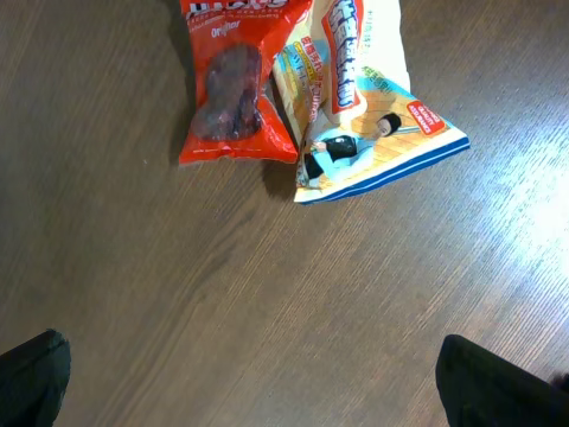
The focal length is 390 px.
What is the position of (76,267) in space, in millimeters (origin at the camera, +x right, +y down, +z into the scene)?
(-214, 55, 377)

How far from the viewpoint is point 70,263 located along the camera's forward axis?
0.377 metres

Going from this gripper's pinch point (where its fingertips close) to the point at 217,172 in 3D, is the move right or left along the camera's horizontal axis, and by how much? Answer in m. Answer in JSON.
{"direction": "left", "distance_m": 0.055}

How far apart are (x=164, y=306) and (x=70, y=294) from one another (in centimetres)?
10.2

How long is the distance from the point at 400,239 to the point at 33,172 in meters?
0.365

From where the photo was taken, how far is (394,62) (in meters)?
0.325

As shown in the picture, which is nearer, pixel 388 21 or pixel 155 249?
pixel 388 21

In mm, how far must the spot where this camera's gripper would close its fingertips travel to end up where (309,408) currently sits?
330

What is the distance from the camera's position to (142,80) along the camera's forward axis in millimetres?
354

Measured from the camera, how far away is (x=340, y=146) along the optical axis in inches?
11.78

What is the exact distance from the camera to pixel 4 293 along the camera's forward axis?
1.262ft

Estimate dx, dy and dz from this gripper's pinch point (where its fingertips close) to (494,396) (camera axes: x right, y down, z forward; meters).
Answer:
(0.049, 0.001, -0.017)

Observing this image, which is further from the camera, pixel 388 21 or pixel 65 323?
pixel 65 323

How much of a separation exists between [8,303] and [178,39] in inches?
12.83

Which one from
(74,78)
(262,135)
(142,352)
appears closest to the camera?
(262,135)

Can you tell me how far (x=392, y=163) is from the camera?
0.297 metres

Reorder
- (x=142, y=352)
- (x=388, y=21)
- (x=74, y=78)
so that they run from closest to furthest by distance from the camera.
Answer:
1. (x=388, y=21)
2. (x=74, y=78)
3. (x=142, y=352)

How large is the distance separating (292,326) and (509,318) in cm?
19.7

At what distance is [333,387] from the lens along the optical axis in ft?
1.244

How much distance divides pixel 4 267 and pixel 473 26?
507mm

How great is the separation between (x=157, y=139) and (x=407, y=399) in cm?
34.5

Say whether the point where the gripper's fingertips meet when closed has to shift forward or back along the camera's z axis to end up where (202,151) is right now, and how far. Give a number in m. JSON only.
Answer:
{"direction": "forward", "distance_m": 0.228}

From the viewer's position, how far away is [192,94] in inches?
13.93

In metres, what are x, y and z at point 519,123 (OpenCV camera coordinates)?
(0.201, -0.077, 0.346)

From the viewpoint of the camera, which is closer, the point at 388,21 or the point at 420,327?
the point at 388,21

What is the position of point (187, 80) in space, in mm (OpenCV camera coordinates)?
(-91, -125, 353)

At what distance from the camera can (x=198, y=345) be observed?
14.96 inches
